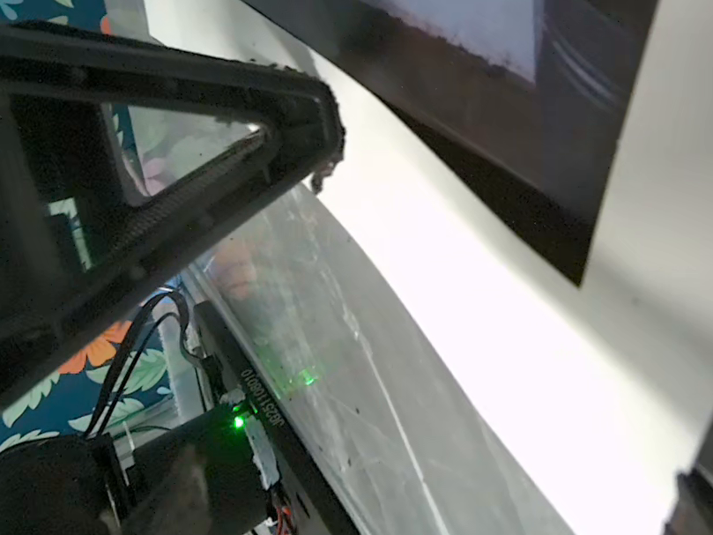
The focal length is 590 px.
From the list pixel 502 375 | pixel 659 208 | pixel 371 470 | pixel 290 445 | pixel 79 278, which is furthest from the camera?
pixel 290 445

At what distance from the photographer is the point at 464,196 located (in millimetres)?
127

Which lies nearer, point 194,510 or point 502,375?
point 194,510

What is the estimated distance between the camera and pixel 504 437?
5.94 inches

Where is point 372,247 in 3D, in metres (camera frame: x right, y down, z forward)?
(0.006, -0.006, 0.175)

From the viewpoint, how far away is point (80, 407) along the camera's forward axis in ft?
2.23

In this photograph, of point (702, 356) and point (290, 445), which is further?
point (290, 445)

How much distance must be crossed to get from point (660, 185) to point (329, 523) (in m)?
0.24

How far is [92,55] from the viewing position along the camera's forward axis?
0.11 metres

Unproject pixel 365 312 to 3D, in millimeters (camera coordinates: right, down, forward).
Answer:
(5, 13, 200)

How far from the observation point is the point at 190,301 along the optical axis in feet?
1.52

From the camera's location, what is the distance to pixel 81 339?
0.12 meters

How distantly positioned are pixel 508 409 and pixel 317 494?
0.17 meters

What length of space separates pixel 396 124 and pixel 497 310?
0.155 feet

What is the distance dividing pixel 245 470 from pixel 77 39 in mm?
264

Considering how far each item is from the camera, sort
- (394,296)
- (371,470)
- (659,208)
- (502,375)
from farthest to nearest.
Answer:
(371,470), (394,296), (502,375), (659,208)

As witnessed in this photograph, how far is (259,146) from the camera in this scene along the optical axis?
133mm

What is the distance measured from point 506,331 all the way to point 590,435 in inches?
1.01

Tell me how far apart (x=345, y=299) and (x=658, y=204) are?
0.14 meters

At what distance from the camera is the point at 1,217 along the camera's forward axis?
0.11 metres

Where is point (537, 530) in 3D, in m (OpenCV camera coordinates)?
(0.046, 0.060, 0.155)

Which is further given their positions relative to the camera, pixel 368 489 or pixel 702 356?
pixel 368 489

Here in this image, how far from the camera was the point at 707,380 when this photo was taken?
0.09 m
